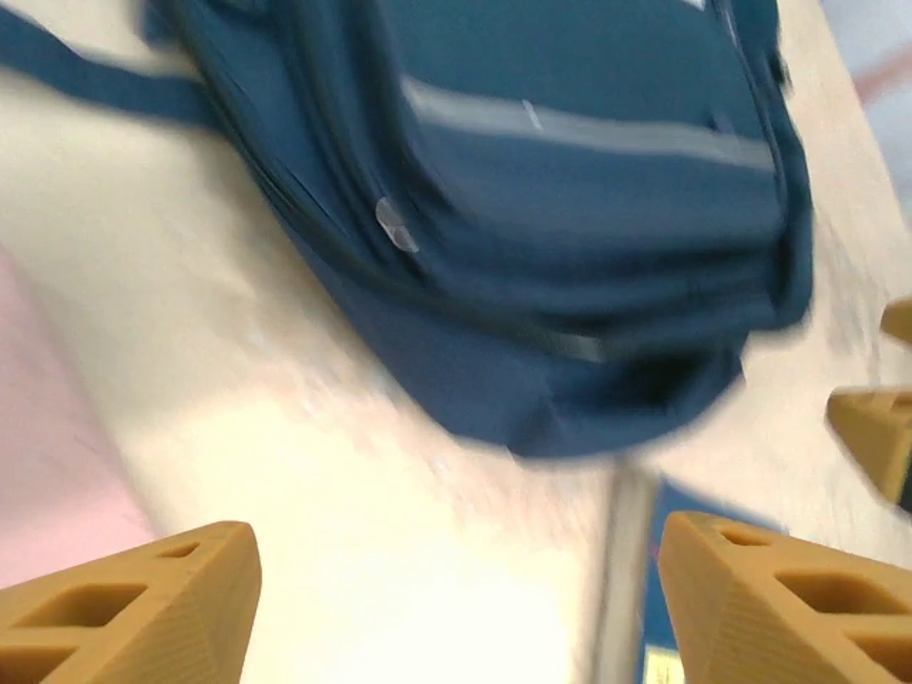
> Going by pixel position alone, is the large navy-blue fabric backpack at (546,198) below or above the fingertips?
above
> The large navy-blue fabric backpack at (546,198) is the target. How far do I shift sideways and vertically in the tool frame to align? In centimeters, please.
right by 3.2 centimeters, up by 2.7 centimeters
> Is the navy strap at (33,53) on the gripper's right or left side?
left
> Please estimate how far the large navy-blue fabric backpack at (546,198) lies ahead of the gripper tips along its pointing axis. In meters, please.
~0.149 meters
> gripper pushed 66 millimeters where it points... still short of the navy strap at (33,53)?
yes
